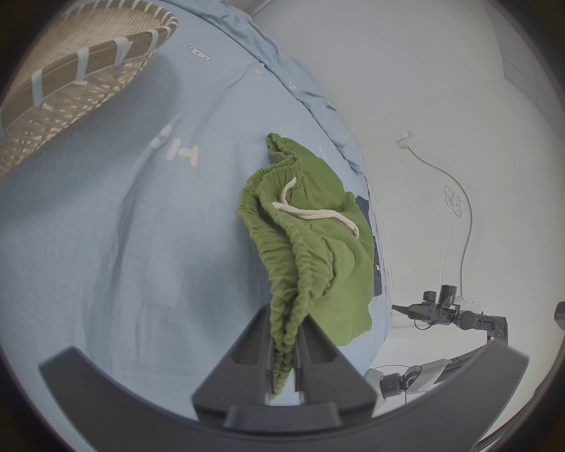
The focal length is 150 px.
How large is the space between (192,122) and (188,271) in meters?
0.154

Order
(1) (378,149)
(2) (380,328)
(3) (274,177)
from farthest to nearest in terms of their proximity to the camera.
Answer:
(1) (378,149) > (2) (380,328) > (3) (274,177)

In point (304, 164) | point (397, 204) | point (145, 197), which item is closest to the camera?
point (145, 197)

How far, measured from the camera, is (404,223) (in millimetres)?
822

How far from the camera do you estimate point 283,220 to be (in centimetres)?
10.3

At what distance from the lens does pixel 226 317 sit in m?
0.117

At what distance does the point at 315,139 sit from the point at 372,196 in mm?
851

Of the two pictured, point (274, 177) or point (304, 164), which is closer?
point (274, 177)

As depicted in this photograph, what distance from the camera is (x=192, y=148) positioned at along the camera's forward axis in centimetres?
12.9

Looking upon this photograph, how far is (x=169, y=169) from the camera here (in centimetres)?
10.8

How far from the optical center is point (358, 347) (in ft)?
1.002

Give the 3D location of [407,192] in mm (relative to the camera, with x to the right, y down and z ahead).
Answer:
(861, -239, 857)

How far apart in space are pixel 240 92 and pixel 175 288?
31.0cm

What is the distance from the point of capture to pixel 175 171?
11.3 centimetres

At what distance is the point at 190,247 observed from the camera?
11.2 cm

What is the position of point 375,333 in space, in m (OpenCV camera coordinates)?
(0.347, 0.398, 0.444)

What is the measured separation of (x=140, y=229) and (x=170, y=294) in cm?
5.2

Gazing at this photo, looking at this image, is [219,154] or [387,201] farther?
[387,201]

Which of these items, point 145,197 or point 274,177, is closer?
point 145,197

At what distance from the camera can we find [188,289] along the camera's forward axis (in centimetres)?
10.2

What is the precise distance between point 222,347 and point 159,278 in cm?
7.7

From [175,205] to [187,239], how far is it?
0.029m

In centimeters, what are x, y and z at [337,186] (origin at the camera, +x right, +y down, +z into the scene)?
(11.0, -8.0, 28.9)
